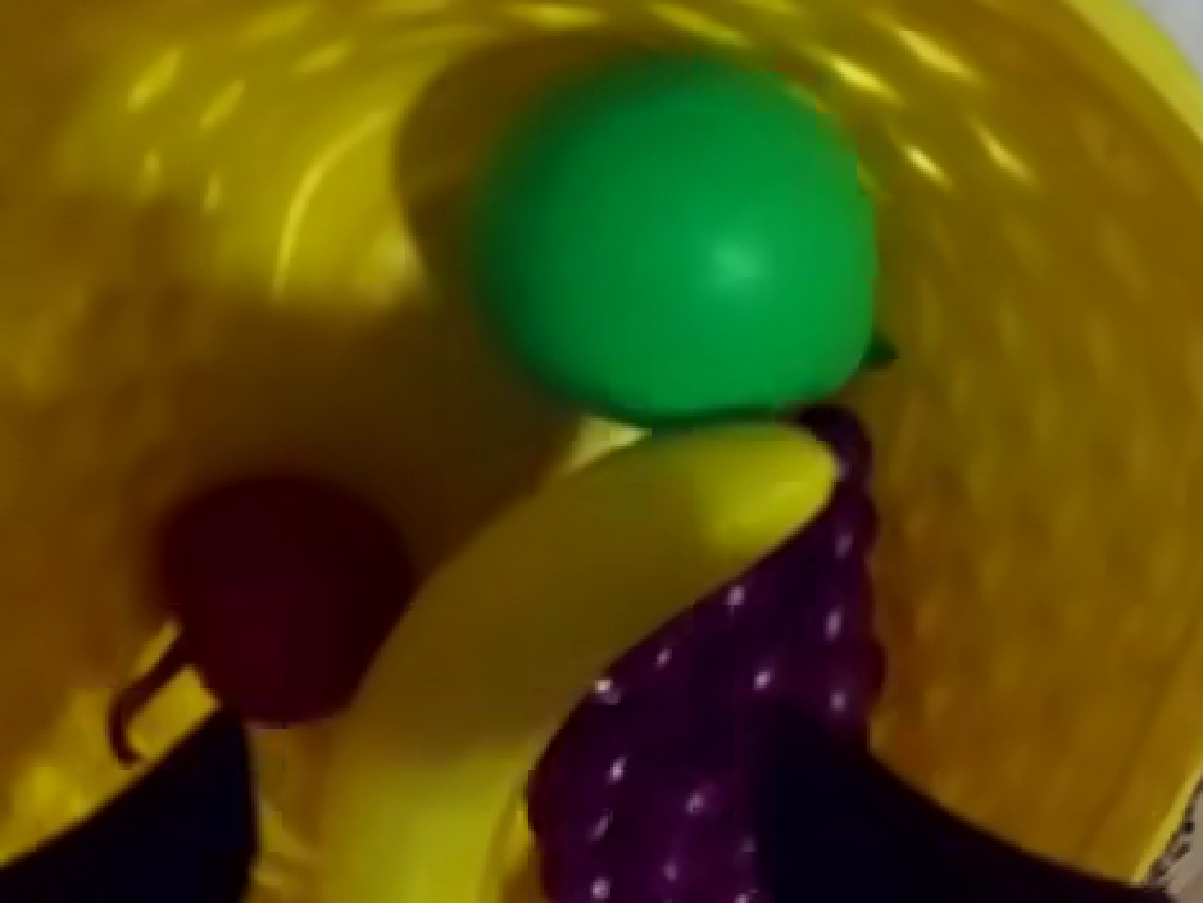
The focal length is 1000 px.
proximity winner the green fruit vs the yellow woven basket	The green fruit.
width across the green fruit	6.5 cm.
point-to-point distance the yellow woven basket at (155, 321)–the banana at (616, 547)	9.0 cm.
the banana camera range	14.2 cm.
